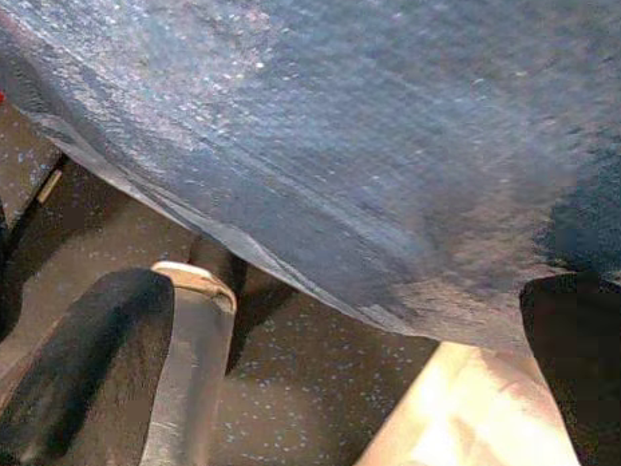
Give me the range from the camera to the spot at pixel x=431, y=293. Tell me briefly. It's about 144 mm away.
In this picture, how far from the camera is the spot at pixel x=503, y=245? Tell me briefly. Approximately 103 mm.
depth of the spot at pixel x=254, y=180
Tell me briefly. The depth is 122 mm.
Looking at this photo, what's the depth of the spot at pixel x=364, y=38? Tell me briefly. Around 68 mm.
